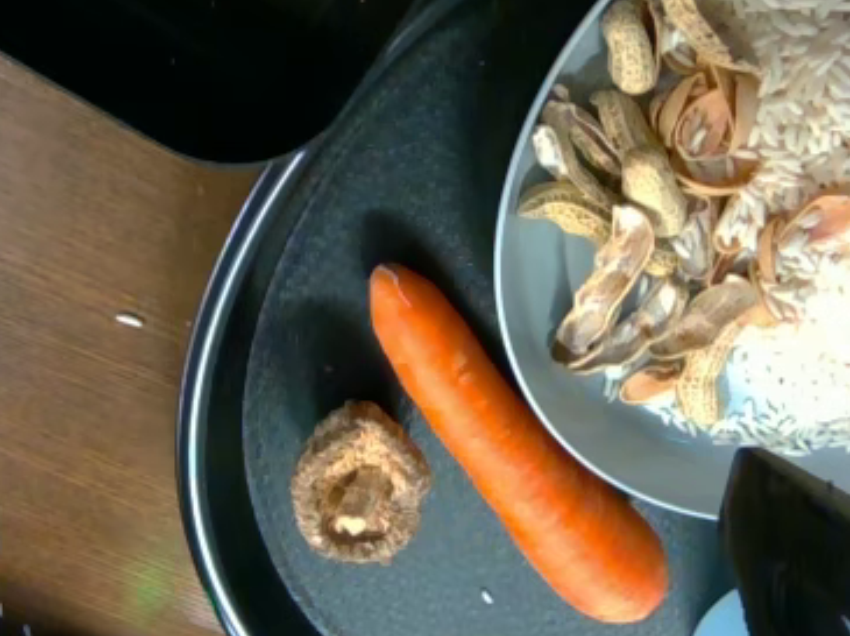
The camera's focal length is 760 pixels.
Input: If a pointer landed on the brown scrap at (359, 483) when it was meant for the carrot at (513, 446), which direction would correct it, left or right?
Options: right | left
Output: right
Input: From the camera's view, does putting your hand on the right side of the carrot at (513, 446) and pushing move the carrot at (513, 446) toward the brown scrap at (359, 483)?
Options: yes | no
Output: yes
